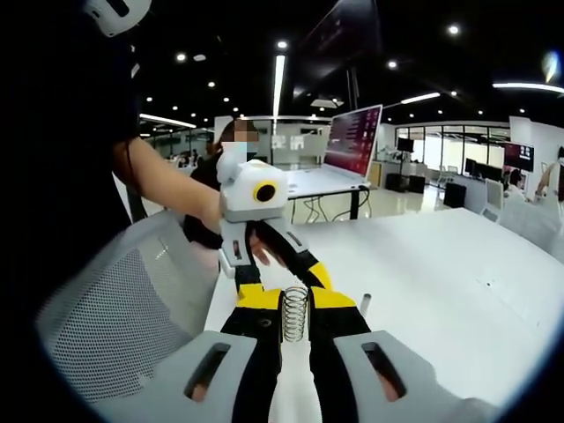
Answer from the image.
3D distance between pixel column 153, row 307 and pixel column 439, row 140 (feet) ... 20.7
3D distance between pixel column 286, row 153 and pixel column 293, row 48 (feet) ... 10.5
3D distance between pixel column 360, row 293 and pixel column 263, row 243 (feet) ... 0.7
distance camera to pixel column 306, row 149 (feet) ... 16.6
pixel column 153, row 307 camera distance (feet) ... 0.6
